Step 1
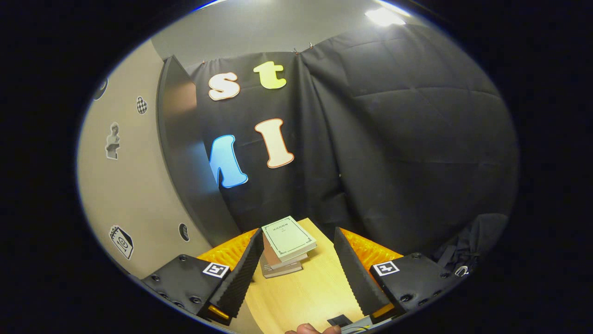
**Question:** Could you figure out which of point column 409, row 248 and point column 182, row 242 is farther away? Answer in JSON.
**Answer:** {"estimate": "point column 409, row 248"}

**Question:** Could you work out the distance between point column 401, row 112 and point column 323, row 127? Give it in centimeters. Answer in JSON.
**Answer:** {"estimate_cm": 44.0}

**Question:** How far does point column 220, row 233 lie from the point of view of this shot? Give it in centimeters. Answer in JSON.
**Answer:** {"estimate_cm": 38.0}

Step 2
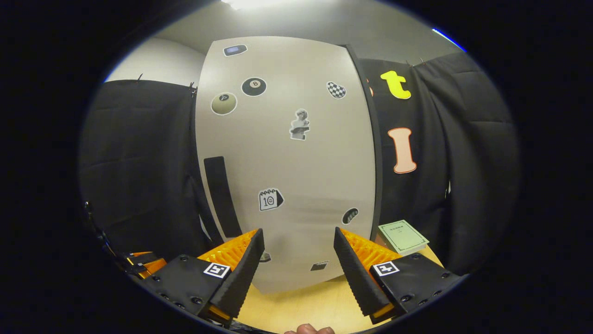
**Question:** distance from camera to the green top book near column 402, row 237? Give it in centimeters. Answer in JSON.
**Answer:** {"estimate_cm": 47.3}

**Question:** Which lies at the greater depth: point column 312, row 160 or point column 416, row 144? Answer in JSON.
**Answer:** {"estimate": "point column 416, row 144"}

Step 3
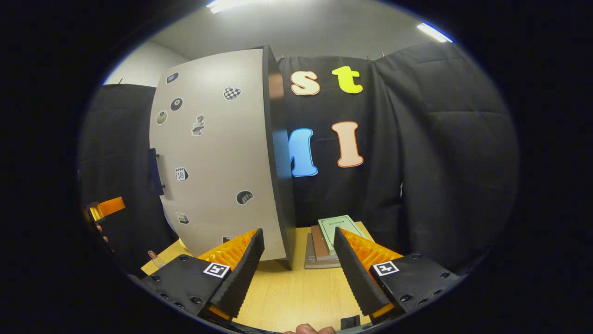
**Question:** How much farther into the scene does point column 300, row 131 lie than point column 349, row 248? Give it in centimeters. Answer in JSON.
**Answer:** {"estimate_cm": 70.5}

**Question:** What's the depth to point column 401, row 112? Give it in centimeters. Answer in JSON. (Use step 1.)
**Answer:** {"estimate_cm": 47.5}

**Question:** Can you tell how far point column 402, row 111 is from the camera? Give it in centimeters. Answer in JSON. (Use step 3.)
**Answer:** {"estimate_cm": 63.8}

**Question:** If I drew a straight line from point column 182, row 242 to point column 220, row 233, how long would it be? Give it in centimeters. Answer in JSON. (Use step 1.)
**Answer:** {"estimate_cm": 20.1}

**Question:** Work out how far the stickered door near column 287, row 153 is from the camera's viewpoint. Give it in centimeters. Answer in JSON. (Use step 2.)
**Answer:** {"estimate_cm": 23.9}

